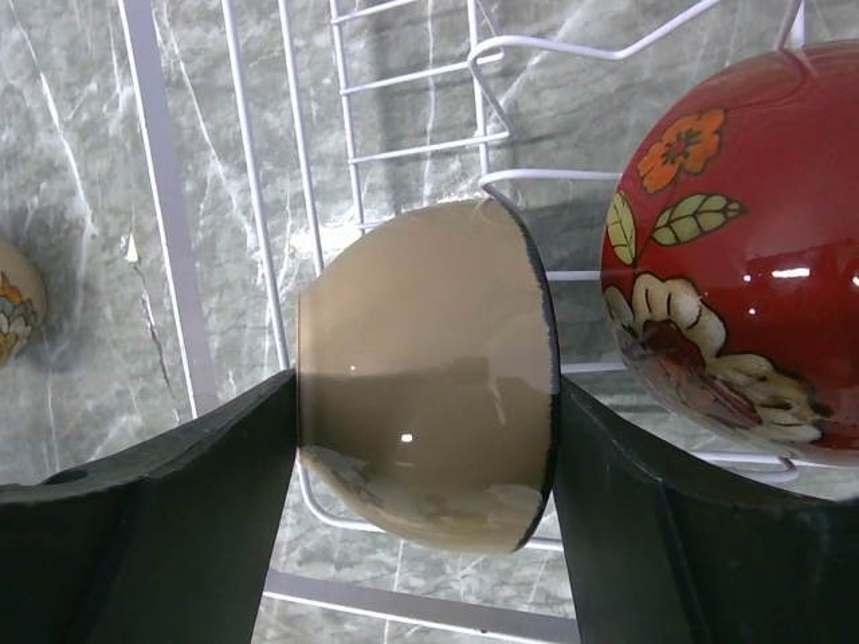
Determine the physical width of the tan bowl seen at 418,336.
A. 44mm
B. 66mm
B
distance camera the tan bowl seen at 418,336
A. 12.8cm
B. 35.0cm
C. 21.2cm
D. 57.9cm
A
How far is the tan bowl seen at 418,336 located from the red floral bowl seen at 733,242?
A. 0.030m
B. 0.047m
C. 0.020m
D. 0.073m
D
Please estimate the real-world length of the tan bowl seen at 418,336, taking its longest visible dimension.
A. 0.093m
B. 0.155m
A
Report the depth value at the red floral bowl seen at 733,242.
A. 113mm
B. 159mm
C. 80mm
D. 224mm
A
